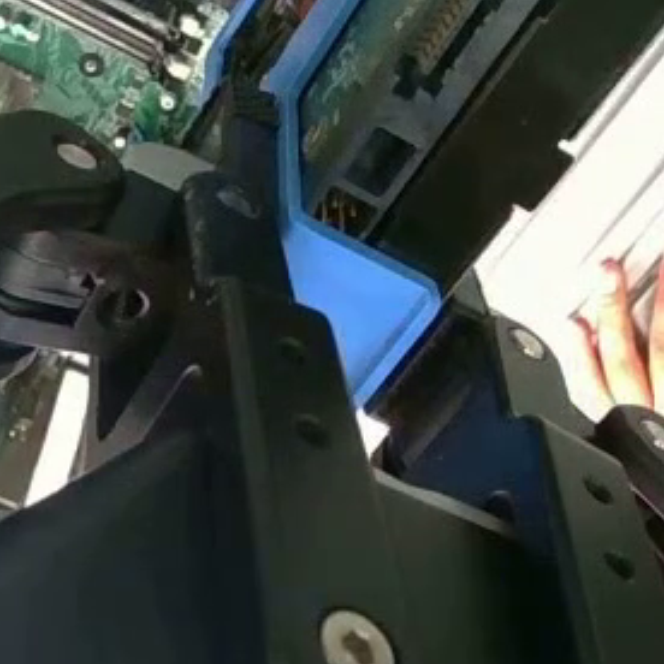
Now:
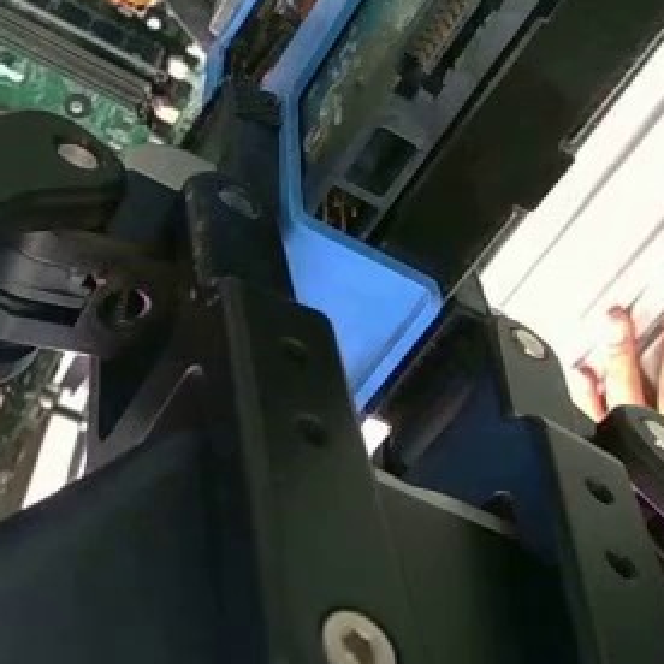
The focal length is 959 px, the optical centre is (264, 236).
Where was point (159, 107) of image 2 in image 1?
[172, 63]
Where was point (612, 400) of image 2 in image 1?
[606, 354]
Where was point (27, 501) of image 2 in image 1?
[45, 449]
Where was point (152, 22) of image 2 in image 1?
out of view
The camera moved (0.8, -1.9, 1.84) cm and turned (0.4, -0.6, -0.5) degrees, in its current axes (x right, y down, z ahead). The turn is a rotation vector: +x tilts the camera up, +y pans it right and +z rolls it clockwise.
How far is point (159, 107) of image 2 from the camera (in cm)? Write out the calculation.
In image 1: (172, 63)
Lens distortion: small
Without the rotation = (172, 63) rotated by (-0.4, 0.6, 0.5) degrees = (184, 69)
Shift in y = 69 - 107 = -38 px
Pixels from centre = 69 - 236 = -167 px
Depth = (focal length * move down - pixels from centre * move ahead) / shift = (959 * (-1.9) - (-167) * 1.84) / (-38) = (-1822.1 - (-307.28)) / (-38) = -1514.82 / (-38) = 39.9 cm
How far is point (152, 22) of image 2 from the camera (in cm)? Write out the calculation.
In image 1: out of view, so can't triangulate
Depth by eye ~ 39.1 cm
